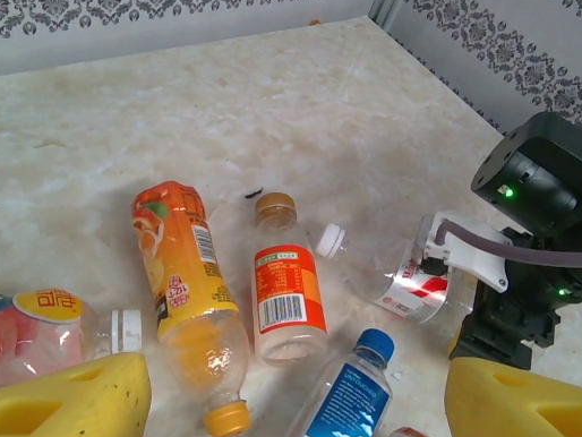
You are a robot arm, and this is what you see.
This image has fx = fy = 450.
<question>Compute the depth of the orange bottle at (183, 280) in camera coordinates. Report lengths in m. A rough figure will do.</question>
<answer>0.33 meters.</answer>
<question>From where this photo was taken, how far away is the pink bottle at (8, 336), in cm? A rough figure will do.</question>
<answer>27 centimeters.</answer>
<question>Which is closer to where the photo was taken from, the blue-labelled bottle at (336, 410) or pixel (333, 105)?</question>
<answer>The blue-labelled bottle at (336, 410).</answer>
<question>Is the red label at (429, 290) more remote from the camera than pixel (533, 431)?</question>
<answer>Yep.</answer>
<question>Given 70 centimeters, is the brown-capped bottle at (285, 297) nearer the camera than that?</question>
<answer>Yep.</answer>
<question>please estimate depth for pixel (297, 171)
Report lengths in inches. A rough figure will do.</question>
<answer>20 inches.</answer>
